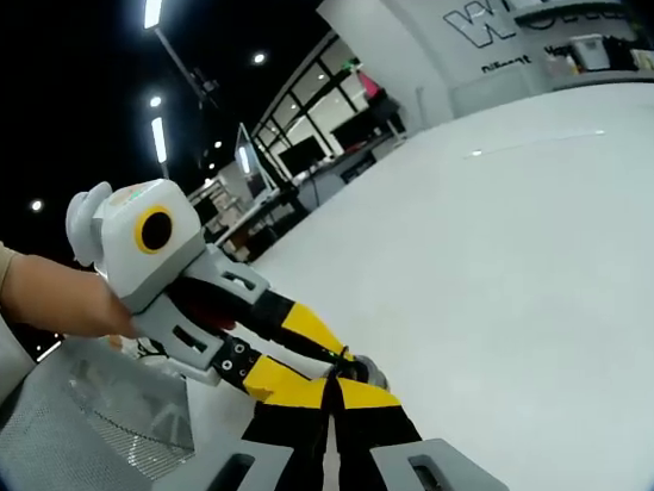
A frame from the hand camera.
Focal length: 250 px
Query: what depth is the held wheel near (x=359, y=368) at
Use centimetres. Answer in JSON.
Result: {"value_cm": 13.2}
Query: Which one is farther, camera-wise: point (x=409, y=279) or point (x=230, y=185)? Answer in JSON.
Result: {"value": "point (x=230, y=185)"}
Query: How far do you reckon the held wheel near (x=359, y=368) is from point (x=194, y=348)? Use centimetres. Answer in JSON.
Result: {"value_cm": 9.6}
